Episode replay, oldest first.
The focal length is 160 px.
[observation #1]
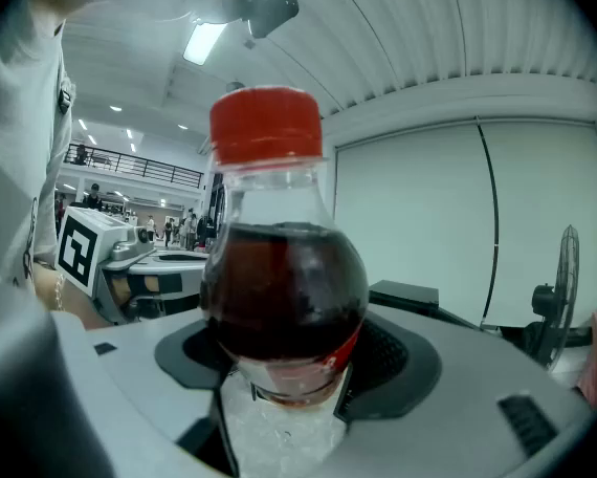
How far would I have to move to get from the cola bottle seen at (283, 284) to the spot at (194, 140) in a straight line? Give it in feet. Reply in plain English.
The estimated distance from the spot at (194, 140) to the cola bottle seen at (283, 284) is 25.1 feet.
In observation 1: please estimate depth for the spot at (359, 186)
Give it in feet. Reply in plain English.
The distance between the lens and the spot at (359, 186) is 5.5 feet.
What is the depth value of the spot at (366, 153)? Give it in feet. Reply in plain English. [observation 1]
The distance between the lens and the spot at (366, 153) is 5.2 feet.
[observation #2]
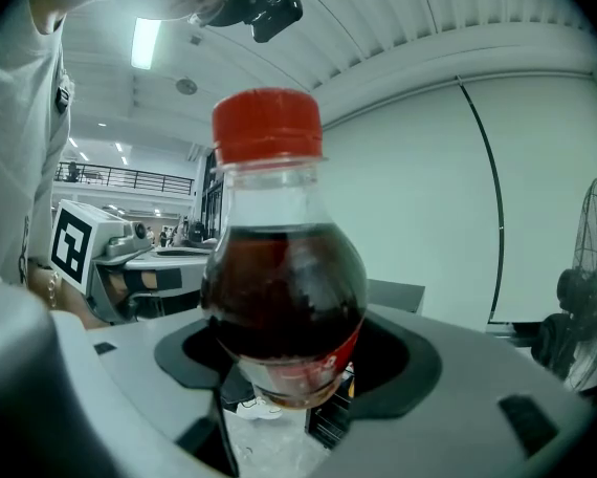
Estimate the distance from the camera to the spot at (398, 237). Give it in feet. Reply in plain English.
The range from the camera to the spot at (398, 237) is 3.6 feet.
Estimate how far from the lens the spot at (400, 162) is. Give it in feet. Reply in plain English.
The spot at (400, 162) is at a depth of 3.4 feet.
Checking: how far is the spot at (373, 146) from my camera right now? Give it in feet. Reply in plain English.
The spot at (373, 146) is at a depth of 3.9 feet.
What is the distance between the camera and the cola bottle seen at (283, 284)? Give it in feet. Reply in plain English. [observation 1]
The z-distance from the camera to the cola bottle seen at (283, 284) is 0.2 feet.
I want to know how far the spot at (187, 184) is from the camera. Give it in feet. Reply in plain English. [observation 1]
The spot at (187, 184) appears at a camera distance of 18.3 feet.
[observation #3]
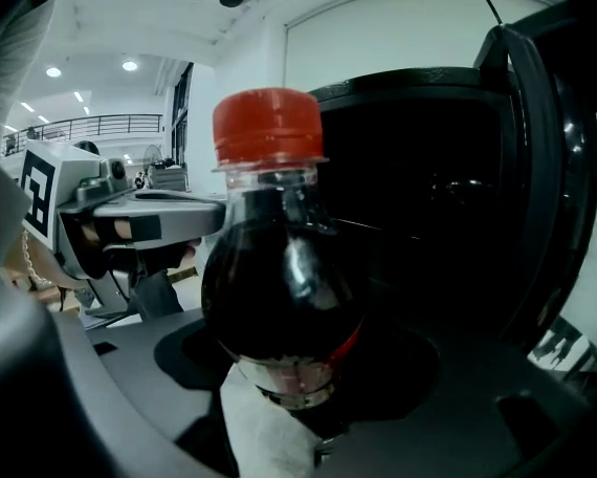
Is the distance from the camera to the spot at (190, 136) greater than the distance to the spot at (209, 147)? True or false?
True.
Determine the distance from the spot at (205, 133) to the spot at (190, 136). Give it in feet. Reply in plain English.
The straight-line distance between the spot at (205, 133) and the spot at (190, 136) is 2.3 feet.
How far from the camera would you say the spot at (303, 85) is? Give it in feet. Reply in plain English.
The z-distance from the camera to the spot at (303, 85) is 3.0 feet.
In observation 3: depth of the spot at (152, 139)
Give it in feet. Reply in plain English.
The spot at (152, 139) appears at a camera distance of 12.6 feet.
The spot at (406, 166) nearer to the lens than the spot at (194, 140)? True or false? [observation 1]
True.
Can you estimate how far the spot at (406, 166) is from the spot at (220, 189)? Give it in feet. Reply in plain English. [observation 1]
Taking depth into account, the spot at (220, 189) and the spot at (406, 166) are 17.4 feet apart.
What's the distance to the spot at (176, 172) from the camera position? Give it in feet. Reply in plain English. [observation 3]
The depth of the spot at (176, 172) is 5.5 feet.
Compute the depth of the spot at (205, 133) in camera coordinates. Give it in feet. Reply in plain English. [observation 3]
The camera sees the spot at (205, 133) at a depth of 5.4 feet.
